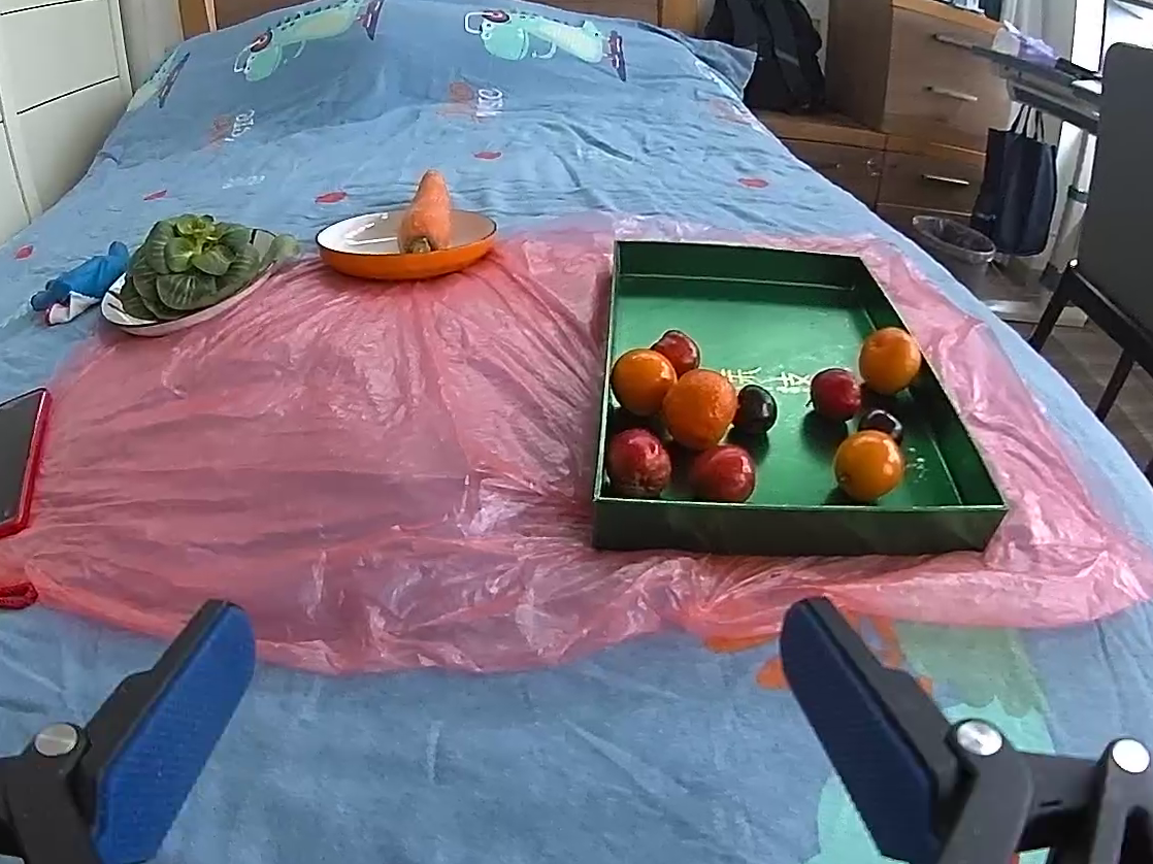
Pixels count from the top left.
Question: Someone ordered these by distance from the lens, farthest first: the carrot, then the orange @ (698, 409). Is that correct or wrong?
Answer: Correct

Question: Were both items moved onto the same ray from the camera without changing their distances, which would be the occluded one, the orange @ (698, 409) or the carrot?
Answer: The carrot

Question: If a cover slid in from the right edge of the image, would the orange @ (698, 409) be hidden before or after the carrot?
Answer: Before

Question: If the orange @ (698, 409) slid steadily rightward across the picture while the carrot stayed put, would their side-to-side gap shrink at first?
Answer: No

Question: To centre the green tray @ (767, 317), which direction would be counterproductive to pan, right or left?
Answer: Left

